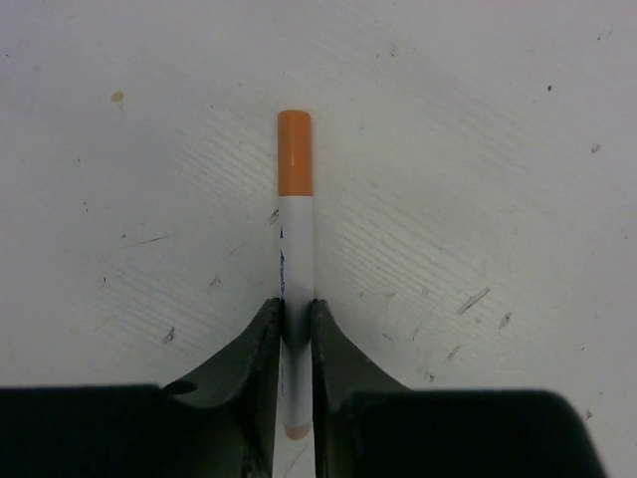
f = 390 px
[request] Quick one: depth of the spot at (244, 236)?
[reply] Roughly 14.8 cm from the viewpoint.
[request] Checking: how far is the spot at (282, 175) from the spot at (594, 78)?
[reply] My estimate is 12.5 cm.
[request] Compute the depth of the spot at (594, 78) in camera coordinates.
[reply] It's roughly 14.6 cm from the lens.
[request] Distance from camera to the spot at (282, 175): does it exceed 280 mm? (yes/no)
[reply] No
